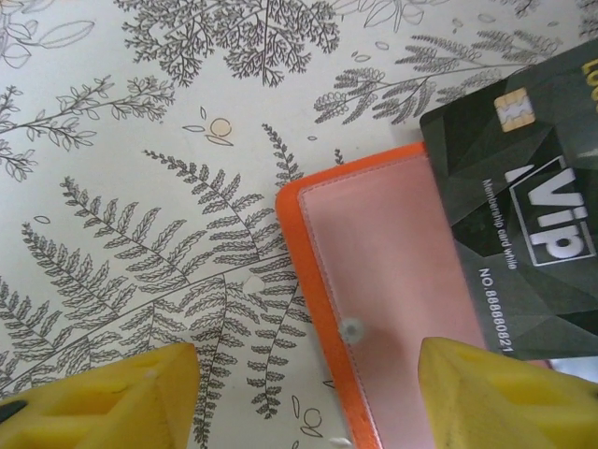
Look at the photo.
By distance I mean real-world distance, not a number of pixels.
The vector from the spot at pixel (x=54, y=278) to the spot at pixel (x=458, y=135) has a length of 13.9 cm.
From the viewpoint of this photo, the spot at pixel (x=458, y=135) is 11.5 cm away.
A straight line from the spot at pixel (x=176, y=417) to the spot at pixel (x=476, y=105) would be 11.8 cm long.
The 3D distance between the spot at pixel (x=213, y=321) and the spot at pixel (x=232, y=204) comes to 4.0 cm.
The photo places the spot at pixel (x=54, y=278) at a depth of 11.9 cm.
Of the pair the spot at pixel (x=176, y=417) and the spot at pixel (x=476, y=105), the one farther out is the spot at pixel (x=476, y=105).
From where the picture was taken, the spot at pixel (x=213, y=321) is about 12.1 cm away.
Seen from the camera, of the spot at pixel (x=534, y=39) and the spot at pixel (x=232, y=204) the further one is the spot at pixel (x=534, y=39).
